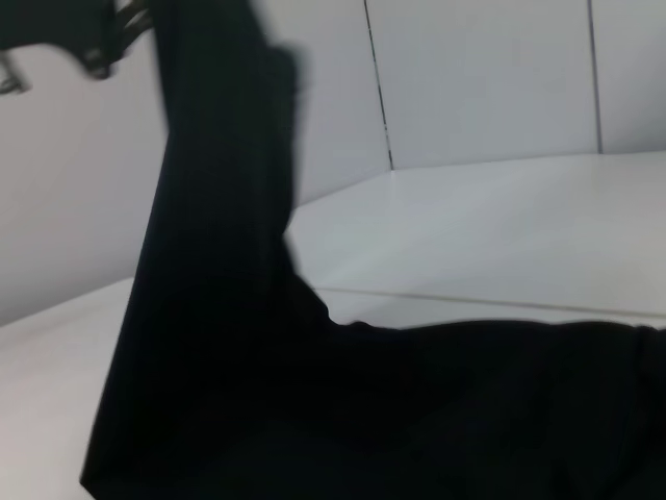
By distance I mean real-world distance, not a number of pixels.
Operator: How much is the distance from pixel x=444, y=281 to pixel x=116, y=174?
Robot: Estimated: 53.1 centimetres.
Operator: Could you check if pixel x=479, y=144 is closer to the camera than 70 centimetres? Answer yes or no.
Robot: No.
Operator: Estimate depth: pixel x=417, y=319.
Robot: Somewhere near 49.9 centimetres.
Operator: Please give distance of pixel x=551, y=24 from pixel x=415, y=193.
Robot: Close to 32.6 centimetres.
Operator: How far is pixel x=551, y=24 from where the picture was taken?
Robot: Depth: 97.5 centimetres.
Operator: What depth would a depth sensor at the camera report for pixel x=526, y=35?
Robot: Depth: 100.8 centimetres.
